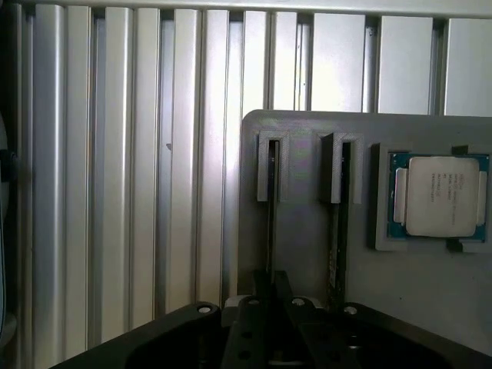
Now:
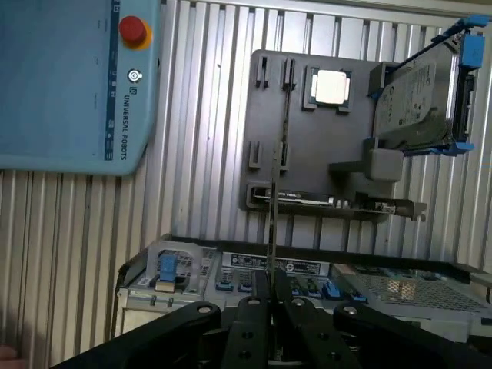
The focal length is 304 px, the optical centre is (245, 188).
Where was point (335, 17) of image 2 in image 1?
[433, 19]
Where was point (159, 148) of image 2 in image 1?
[46, 349]
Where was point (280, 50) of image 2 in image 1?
[309, 107]
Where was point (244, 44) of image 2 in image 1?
[222, 94]
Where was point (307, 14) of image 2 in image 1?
[367, 16]
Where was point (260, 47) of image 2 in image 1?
[260, 102]
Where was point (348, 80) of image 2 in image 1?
[484, 175]
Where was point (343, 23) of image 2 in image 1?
[450, 32]
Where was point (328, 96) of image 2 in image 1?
[438, 222]
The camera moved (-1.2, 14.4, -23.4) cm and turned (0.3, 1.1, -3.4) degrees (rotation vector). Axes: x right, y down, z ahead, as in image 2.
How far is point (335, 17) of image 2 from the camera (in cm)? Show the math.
In image 1: (433, 19)
Lens distortion: small
Without the rotation = (433, 19) rotated by (-0.3, -1.1, 3.4) degrees = (434, 34)
Shift in x = 434 − 335 = 99 px
Pixels from centre = 434 − 245 = 189 px
Depth = (focal length × move right − pixels from centre × move ahead) / shift = (304 × (-1.2) − 189 × (-23.4)) / 99 = (-364.8 − (-4422.6)) / 99 = 4057.8 / 99 = 41.0 cm
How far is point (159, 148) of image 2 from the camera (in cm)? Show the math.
In image 1: (46, 349)
Lens distortion: small
Without the rotation = (46, 349) rotated by (-0.3, -1.1, 3.4) degrees = (28, 341)
Shift in y = 341 − 148 = 193 px
Pixels from centre = 341 − 188 = 153 px
Depth = (focal length × move down − pixels from centre × move ahead) / shift = (304 × 14.4 − 153 × (-23.4)) / 193 = (4377.6 − (-3580.2)) / 193 = 7957.8 / 193 = 41.2 cm
